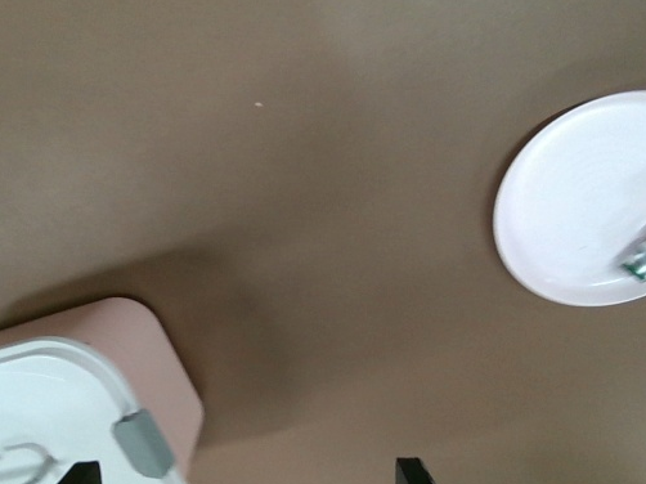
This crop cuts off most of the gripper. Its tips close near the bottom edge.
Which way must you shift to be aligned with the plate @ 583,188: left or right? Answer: right
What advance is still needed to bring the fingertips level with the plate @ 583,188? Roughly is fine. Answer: 274 mm
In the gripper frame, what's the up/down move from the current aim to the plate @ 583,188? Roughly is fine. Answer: up 114 mm
